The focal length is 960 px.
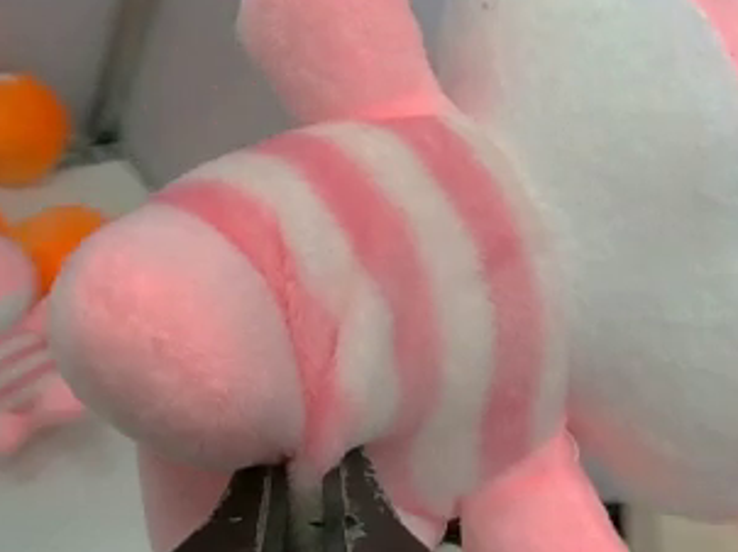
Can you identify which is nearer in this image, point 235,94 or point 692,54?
point 692,54

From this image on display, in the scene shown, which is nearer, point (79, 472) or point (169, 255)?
point (169, 255)

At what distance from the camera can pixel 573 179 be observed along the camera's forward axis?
15.3cm

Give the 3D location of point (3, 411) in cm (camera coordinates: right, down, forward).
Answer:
(-28.4, 10.6, 72.9)

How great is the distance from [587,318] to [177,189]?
0.068 meters

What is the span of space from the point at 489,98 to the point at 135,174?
0.928m

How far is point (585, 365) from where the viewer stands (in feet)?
0.514

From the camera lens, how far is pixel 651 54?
147 mm

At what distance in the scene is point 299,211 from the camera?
0.442 ft

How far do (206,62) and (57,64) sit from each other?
0.165 m

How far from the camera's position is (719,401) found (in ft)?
0.492

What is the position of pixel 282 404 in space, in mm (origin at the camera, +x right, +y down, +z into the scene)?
(-11, 17, 125)

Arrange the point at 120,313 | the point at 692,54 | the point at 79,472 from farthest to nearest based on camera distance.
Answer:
the point at 79,472
the point at 692,54
the point at 120,313

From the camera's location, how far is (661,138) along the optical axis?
0.479 ft

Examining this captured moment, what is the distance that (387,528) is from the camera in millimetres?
103

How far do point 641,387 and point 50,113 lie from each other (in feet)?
2.849

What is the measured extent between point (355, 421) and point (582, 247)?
0.159 feet

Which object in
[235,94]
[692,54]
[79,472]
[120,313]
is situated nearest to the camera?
[120,313]

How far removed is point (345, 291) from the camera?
0.436 feet

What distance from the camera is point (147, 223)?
0.130 m

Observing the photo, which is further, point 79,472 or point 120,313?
point 79,472

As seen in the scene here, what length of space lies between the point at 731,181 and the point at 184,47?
0.893 metres

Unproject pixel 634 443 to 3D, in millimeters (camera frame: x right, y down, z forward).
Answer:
(44, 28, 159)
